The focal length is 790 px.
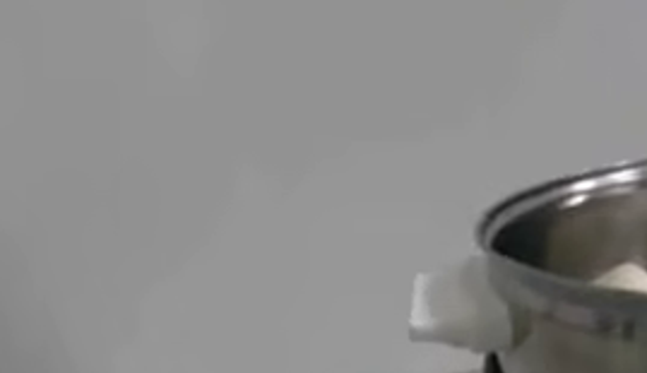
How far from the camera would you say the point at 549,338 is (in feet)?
0.97

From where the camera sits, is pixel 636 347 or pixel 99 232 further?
pixel 99 232

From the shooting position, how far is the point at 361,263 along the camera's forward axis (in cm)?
70.3

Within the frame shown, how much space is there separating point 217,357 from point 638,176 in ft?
1.39

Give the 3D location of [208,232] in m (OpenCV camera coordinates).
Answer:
(-0.102, 0.041, 0.708)

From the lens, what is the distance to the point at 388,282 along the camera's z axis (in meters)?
0.70

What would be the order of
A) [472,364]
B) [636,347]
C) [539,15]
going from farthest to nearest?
[472,364] → [539,15] → [636,347]

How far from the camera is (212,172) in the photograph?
69.9 centimetres

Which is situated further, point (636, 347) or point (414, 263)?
point (414, 263)

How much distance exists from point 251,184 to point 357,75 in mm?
131

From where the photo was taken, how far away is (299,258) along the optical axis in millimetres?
707

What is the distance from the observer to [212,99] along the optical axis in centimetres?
68.9

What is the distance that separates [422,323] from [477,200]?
36.2cm

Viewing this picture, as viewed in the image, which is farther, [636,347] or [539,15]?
[539,15]

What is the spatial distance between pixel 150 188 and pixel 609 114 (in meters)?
0.40

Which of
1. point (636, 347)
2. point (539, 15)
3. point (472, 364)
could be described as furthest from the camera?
point (472, 364)

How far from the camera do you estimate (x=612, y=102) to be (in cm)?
66.3

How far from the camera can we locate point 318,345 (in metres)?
0.72

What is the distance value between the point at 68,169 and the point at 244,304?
0.20m

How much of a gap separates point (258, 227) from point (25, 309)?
0.757 ft

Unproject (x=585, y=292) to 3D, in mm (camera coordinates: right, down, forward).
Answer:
(91, 37, 268)

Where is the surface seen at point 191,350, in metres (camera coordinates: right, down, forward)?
(-0.121, 0.151, 0.726)

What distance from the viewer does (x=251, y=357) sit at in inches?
28.51
